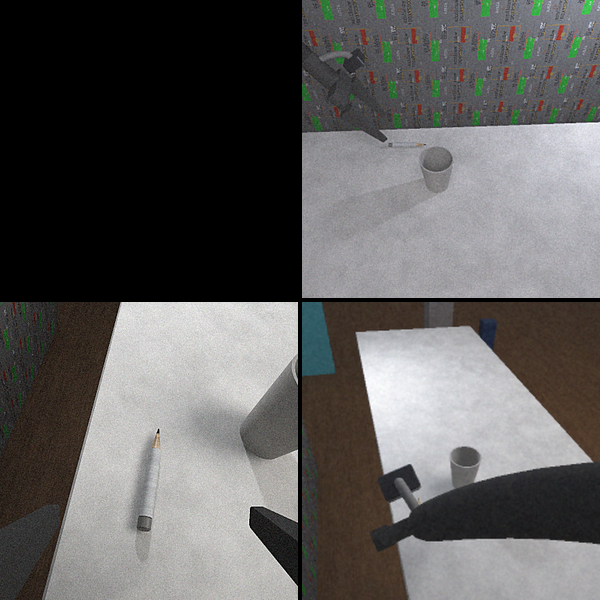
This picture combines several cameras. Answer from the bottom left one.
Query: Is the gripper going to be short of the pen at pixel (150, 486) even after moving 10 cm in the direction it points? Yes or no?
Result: No
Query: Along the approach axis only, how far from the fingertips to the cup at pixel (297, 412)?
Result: 6.0 cm
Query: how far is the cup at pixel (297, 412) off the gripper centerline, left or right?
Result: 11.4 cm right
